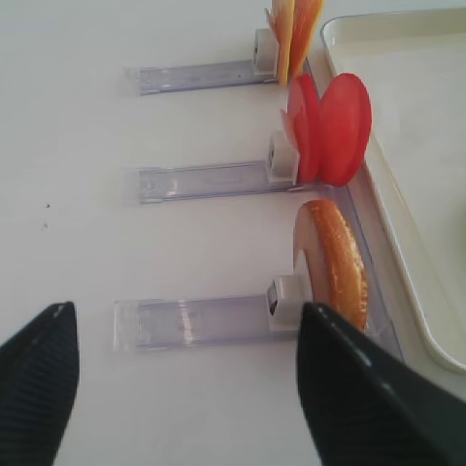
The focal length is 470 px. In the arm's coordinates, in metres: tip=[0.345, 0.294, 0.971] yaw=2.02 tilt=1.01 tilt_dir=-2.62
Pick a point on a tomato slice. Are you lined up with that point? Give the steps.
Tomato slice: pixel (345, 102)
Where the gripper would land if lowered vertically: (222, 458)
Offset right in the picture ≈ 0.103 m
Offset up in the picture ≈ 0.213 m
Picture right, in the arm's axes = (cos(yaw), sin(yaw)) = (cos(2.02), sin(2.02)) = (-0.434, 0.901)
Picture up, in the arm's axes = (-sin(yaw), cos(yaw)) = (-0.901, -0.434)
Move = offset right × picture right + offset up × picture up = 0.103 × (-0.434, 0.901) + 0.213 × (-0.901, -0.434) = (-0.237, 0.000) m
Goal = tip + move = (0.345, 0.294) + (-0.237, 0.000) = (0.108, 0.294) m
Length of the move = √((-0.237)² + 0.000²) = 0.237 m
Lined up (within 0.02 m)? 0.237 ≥ 0.02, so no
